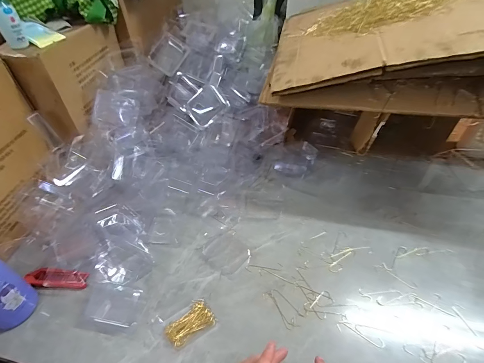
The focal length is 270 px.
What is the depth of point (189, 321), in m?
0.392
